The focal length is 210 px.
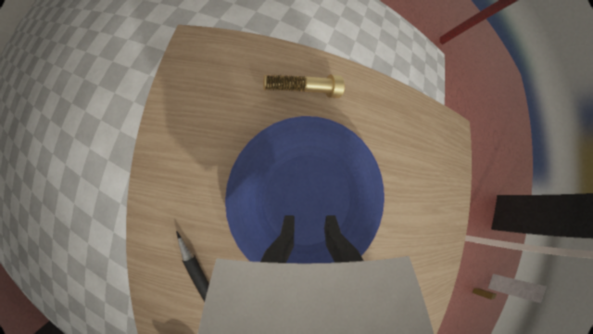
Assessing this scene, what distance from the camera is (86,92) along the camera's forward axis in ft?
0.458

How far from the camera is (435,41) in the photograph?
1.295 meters

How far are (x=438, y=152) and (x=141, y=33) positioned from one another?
0.426 metres

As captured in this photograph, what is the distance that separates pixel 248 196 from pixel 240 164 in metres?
0.028

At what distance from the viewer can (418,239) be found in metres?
0.238

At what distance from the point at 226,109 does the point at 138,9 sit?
0.204m

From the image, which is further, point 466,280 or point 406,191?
point 466,280

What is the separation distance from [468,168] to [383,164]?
0.215 metres

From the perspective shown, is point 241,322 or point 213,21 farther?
point 213,21

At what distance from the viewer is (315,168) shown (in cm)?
20.0

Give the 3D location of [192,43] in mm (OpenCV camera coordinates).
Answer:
(-112, -133, 178)

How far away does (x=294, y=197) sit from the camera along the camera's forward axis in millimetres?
192

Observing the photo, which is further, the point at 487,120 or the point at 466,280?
the point at 487,120

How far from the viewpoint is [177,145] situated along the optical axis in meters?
0.170

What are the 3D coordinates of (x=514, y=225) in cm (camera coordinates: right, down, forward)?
(202.5, 54.6, 111.4)

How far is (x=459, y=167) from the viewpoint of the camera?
0.275 metres

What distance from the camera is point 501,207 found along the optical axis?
132.7cm
